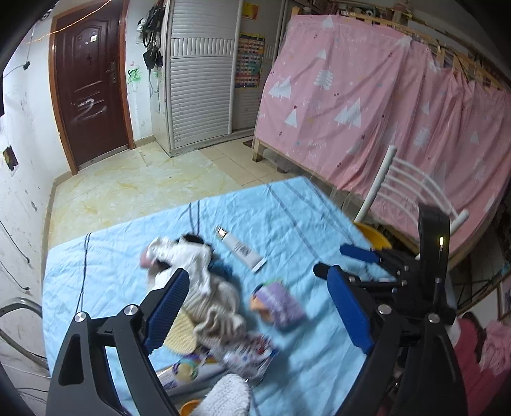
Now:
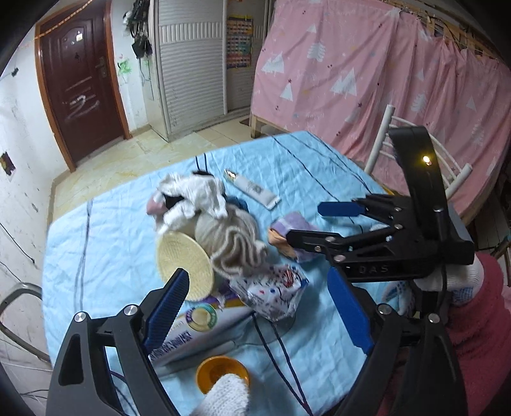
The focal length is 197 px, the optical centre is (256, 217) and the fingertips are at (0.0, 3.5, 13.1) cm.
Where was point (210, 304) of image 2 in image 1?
[193, 361]
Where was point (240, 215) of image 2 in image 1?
[223, 289]
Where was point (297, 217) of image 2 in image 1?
[279, 289]
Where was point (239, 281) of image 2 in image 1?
[217, 349]
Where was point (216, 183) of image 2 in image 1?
[203, 256]
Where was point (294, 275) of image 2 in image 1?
[266, 344]
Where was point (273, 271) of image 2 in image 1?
[248, 339]
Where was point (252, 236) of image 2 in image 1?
[232, 310]
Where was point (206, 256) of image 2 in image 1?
[191, 324]
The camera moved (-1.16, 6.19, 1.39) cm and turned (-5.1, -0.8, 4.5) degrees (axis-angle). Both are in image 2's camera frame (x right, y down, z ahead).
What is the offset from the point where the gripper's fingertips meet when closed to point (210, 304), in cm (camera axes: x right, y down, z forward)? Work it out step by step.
Match in image 1: (193, 361)
Lens distortion: too large to triangulate
Depth ≈ 15.3 cm
Right of the camera ≈ -3.9 cm
Down from the camera ≈ 7.4 cm
Offset = (right, down, depth) - fingertips = (-3.9, 7.4, 15.3) - (0.0, 3.5, 13.1) = (-3.9, 3.9, 2.2) cm
Between the fingers? no
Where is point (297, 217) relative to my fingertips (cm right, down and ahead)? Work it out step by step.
Match in image 1: (279, 289)
Lens distortion: too large to triangulate
Depth ≈ 20.7 cm
Right of the camera = (x - centre x) × depth / focal length = (297 - 256) × 20.7 / 197 = 4.3 cm
Down from the camera = (y - centre y) × depth / focal length = (217 - 217) × 20.7 / 197 = 0.0 cm
Offset = (right, down, depth) - fingertips = (4.3, 0.0, 20.7) - (0.0, 3.5, 13.1) = (4.3, -3.5, 7.6) cm
Between the fingers? no
